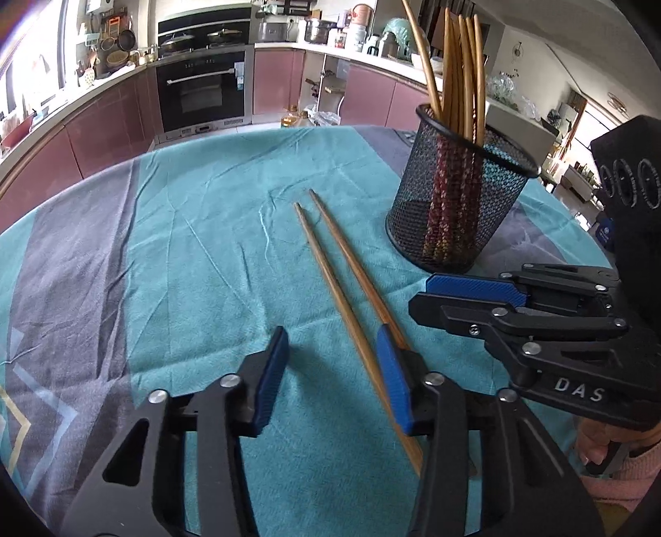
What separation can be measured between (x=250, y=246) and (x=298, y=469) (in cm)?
13.3

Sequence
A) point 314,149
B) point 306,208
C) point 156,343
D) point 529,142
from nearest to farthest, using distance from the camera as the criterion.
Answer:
point 156,343 → point 306,208 → point 314,149 → point 529,142

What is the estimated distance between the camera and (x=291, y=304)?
0.138 meters

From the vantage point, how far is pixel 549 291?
10.0cm

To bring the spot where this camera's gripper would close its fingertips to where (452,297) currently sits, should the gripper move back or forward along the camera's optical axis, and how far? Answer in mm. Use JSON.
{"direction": "back", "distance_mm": 22}

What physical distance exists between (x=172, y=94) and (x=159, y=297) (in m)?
2.270

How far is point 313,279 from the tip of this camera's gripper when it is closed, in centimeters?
3.6

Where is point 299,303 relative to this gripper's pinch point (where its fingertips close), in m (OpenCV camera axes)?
(-0.018, -0.015, 0.009)

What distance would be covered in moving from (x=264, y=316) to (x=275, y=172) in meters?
0.142

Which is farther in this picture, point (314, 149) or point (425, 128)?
point (314, 149)

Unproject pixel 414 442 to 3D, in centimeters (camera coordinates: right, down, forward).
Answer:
(3.9, 8.4, 9.6)

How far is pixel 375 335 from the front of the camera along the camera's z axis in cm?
13.3

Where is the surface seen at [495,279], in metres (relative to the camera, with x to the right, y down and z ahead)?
(0.087, 0.006, 0.116)

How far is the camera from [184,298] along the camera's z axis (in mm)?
129

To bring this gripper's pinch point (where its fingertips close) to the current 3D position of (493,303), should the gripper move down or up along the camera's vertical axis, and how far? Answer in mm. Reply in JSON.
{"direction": "up", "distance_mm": 19}

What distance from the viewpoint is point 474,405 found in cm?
6.4

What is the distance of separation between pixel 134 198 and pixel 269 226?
13.7 cm

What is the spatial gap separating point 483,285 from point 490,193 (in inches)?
1.97

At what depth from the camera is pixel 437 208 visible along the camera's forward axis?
138mm

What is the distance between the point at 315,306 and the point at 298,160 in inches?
6.22

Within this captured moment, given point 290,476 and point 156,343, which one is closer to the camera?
point 290,476

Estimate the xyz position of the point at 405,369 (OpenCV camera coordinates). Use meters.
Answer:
(0.026, 0.036, 0.083)

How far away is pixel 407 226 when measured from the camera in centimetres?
16.4

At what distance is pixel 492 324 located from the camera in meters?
0.085

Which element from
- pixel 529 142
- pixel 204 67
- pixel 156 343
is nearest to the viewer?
pixel 156 343

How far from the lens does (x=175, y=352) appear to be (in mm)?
108

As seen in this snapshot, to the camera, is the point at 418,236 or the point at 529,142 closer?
the point at 418,236
